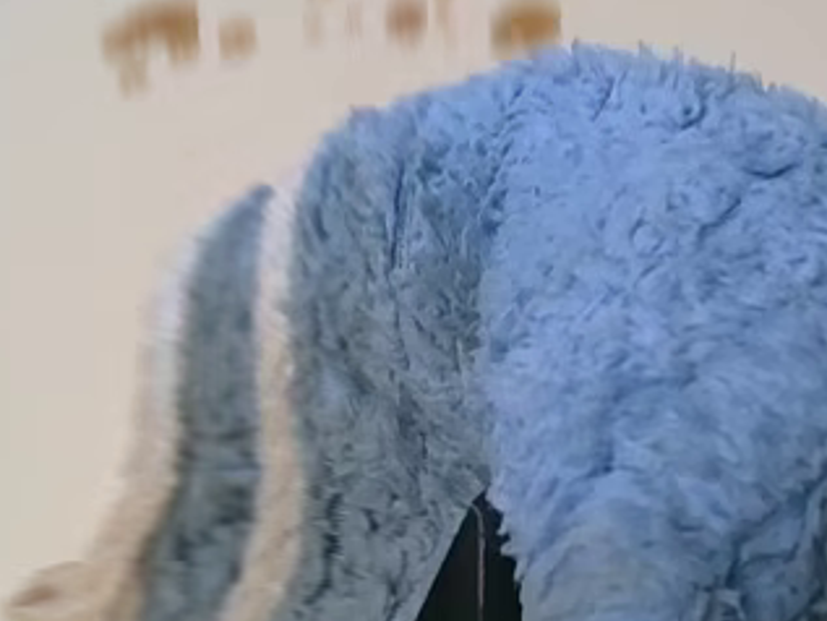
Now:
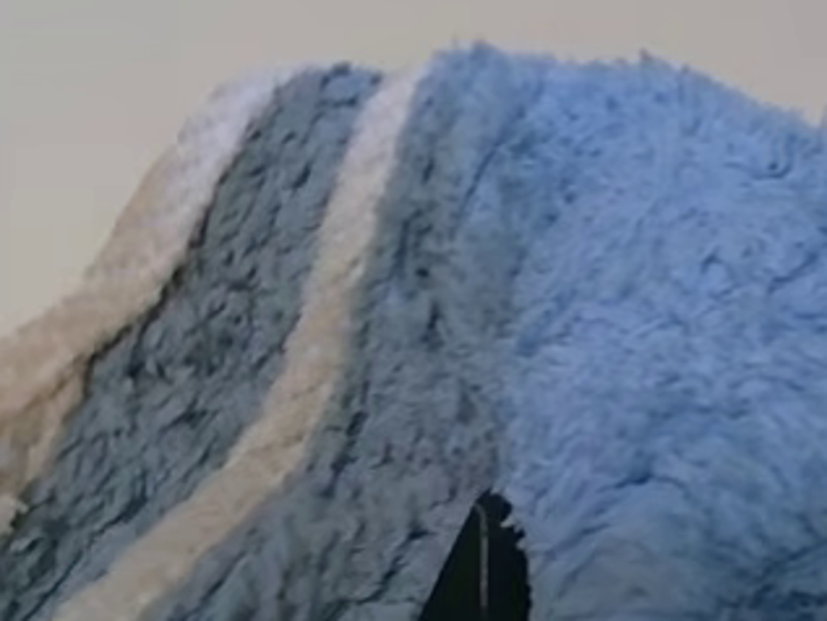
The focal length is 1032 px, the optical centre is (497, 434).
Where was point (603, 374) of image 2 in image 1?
moved
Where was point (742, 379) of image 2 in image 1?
moved
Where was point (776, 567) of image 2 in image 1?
moved
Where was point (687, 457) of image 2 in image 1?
moved
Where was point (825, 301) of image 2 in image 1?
moved
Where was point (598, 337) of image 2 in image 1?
moved
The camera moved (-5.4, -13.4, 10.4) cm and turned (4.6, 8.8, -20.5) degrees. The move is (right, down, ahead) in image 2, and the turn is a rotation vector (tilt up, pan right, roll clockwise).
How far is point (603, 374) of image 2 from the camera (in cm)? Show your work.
Match in image 1: it moved, so can't triangulate
Estimated depth ≈ 9.6 cm
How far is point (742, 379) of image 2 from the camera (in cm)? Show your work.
Match in image 1: it moved, so can't triangulate
Estimated depth ≈ 9.2 cm
